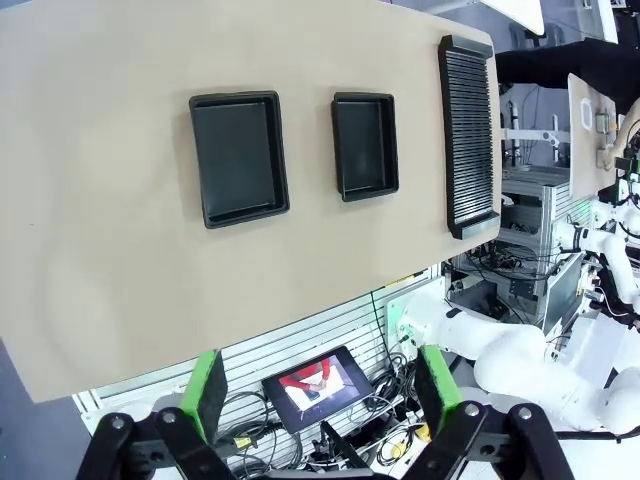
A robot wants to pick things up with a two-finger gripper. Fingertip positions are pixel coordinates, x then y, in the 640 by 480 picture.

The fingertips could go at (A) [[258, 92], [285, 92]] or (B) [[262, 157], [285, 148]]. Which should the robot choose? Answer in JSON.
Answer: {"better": "B", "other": "finger_hits_object"}

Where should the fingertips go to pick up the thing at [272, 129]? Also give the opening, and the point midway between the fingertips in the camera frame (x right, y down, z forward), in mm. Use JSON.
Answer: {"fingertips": [[261, 162], [287, 160]], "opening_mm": 47, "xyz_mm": [-72, -132, 559]}

